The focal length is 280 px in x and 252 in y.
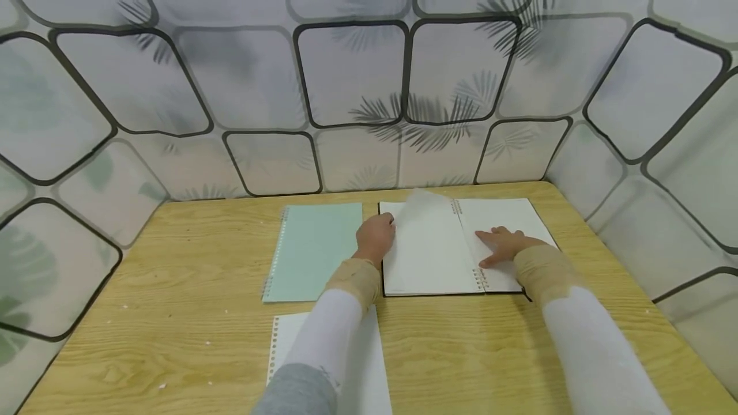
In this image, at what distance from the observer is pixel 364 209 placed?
646 millimetres

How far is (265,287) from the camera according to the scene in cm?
50.7

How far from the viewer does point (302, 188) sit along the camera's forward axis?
0.691m

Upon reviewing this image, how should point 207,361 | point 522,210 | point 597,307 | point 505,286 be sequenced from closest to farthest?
point 597,307, point 207,361, point 505,286, point 522,210

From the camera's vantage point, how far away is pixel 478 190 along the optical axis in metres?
0.697

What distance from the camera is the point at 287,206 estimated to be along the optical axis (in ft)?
2.177

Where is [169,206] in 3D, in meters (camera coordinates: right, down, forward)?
(-0.479, -0.002, 0.668)

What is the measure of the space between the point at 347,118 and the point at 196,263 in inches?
17.56

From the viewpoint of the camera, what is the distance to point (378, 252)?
18.98 inches

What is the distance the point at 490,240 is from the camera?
0.551m

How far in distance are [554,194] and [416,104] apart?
430mm

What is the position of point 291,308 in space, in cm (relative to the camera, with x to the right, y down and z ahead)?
(-13.4, 19.8, 48.6)

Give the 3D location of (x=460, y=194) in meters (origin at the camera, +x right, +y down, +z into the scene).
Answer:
(0.227, -0.033, 0.675)

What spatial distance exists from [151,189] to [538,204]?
89.5 centimetres

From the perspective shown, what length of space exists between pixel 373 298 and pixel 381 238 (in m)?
0.129

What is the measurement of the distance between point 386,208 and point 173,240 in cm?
47.1

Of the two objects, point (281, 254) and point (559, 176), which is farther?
point (559, 176)

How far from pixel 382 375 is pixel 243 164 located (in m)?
0.541

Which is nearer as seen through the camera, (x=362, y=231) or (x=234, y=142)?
(x=362, y=231)

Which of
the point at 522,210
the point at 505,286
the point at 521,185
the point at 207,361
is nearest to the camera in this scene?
the point at 207,361

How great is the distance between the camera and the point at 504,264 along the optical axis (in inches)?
19.20

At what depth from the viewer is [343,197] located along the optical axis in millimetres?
688
